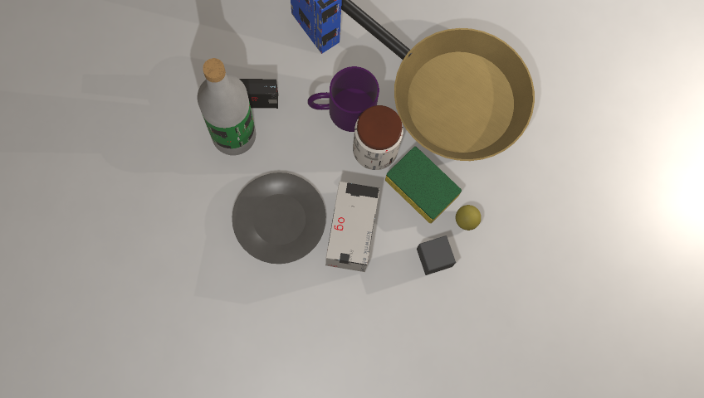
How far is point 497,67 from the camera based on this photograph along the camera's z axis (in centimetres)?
159.8

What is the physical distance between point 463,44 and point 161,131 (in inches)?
21.50

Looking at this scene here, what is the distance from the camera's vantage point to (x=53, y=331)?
146.8 centimetres

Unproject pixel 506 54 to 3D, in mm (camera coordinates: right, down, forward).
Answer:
(269, -251, 1573)

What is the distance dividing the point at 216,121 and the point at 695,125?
835 millimetres

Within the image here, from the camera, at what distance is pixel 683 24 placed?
163.4 centimetres

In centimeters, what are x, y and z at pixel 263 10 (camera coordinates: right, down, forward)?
(-15.7, -33.6, 161.4)

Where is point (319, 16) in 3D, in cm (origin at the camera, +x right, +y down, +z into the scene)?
(-5.3, -29.4, 145.9)

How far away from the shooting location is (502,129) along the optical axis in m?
1.57

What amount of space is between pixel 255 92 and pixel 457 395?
0.60m

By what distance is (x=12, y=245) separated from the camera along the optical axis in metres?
1.50

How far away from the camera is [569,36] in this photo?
1.62 metres

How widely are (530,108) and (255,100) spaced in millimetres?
466

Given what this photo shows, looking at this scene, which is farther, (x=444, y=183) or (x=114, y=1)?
(x=114, y=1)

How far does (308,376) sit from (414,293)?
220mm

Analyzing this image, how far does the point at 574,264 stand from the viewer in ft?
5.00

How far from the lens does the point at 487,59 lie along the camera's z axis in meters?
1.60

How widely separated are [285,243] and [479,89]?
43.4cm

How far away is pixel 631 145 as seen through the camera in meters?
1.58
